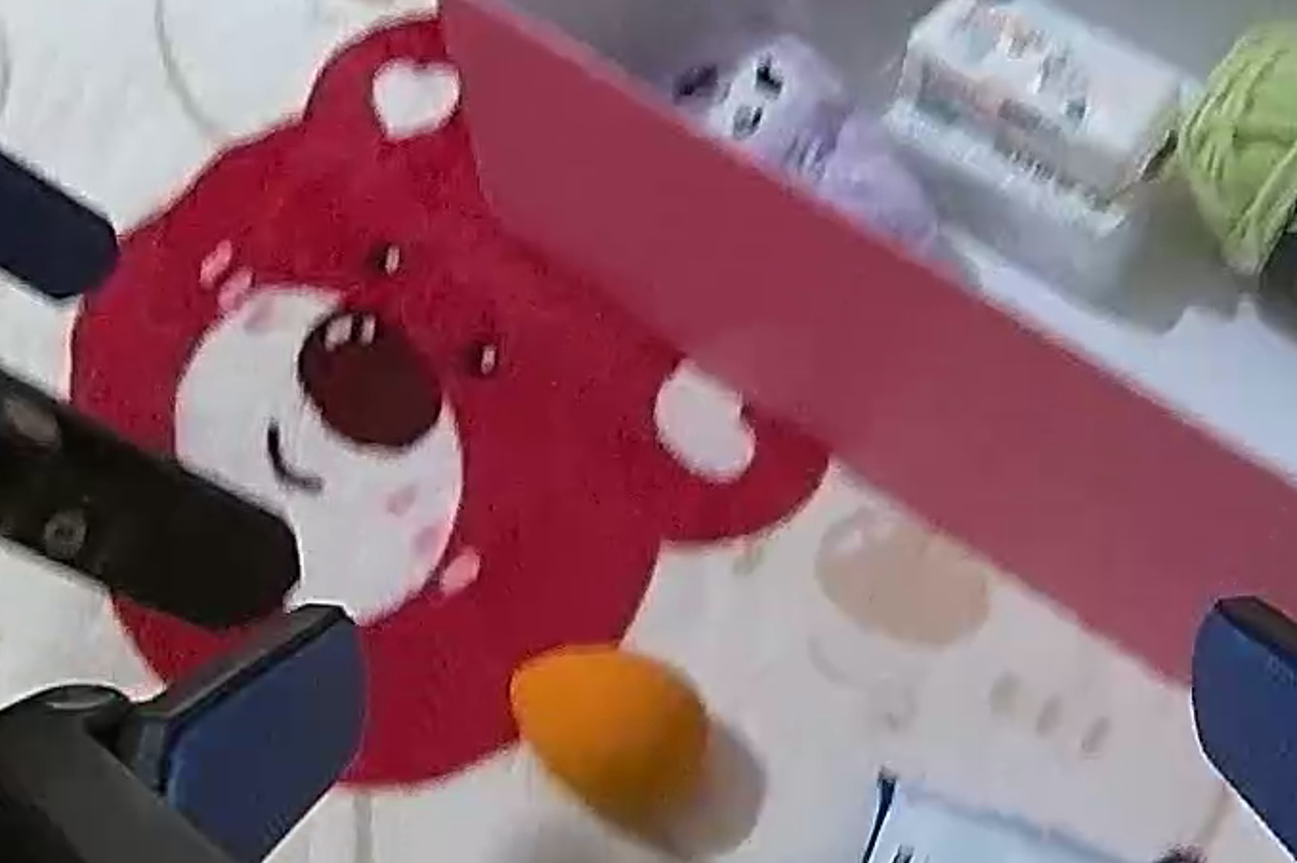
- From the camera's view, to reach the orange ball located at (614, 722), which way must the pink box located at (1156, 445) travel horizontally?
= left
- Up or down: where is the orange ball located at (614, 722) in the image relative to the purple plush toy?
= down
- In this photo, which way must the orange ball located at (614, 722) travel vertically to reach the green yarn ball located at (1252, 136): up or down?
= up
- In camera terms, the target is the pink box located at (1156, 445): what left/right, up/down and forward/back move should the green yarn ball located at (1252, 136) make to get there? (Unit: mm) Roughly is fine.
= left: 56; down: 77; back: 98
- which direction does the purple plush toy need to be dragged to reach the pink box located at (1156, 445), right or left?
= right
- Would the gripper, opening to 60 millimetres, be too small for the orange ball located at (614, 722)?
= no
